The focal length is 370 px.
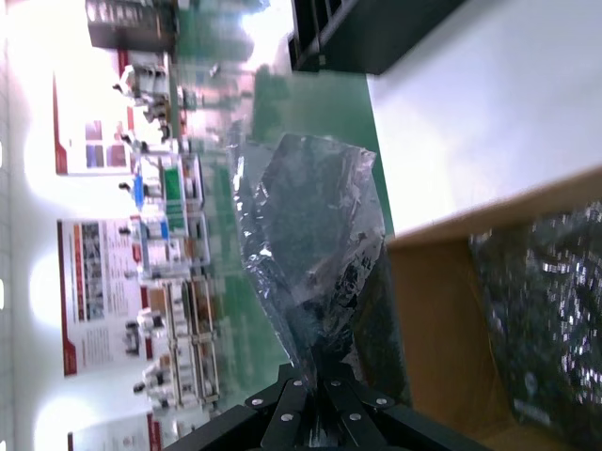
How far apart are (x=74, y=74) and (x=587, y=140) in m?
8.00

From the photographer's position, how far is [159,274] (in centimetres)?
635.5

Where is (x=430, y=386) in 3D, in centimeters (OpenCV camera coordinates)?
(14.5, 18.0, 40.4)

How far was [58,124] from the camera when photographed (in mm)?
6453

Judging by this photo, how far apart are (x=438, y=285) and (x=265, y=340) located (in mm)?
3697

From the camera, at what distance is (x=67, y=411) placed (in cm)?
583.4

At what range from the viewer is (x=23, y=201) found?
6178 mm

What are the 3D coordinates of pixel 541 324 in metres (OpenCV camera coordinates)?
(0.256, 0.107, 0.385)

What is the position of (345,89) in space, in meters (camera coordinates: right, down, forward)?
(0.286, -0.813, 2.234)

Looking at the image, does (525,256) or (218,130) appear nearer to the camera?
(525,256)

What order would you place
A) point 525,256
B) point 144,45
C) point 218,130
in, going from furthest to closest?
point 144,45
point 218,130
point 525,256

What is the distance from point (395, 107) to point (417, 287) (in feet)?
1.06

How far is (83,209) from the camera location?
6.47 metres

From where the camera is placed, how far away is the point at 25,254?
610.2 centimetres

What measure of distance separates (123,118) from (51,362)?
4.36m

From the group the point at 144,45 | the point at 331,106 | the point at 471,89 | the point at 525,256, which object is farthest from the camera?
the point at 144,45

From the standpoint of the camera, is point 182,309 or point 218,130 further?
point 182,309

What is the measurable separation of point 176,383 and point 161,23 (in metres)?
6.19

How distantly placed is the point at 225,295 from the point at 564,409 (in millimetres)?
5352

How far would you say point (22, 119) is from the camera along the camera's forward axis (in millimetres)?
6268

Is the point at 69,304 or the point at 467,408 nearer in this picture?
the point at 467,408

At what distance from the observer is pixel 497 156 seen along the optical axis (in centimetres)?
44.3

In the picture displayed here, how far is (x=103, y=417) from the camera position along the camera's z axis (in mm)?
5983
